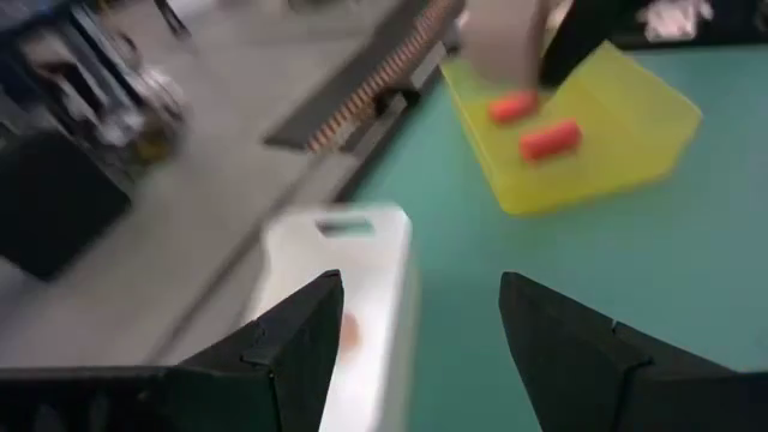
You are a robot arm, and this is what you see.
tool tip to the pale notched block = 12.0 cm.
